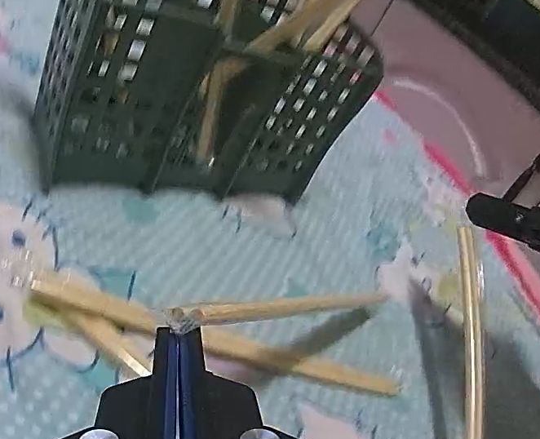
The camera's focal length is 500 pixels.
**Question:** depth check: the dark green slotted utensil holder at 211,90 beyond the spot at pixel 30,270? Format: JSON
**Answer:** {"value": true}

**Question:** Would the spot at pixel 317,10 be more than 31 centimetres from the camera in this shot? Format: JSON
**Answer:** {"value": false}

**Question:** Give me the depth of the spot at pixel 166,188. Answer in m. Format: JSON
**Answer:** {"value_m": 0.285}

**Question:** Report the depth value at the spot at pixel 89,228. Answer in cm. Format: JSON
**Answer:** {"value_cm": 23.1}

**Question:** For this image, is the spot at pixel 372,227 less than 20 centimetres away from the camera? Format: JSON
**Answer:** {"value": false}

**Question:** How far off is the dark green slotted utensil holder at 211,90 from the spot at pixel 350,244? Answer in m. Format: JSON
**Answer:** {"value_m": 0.148}

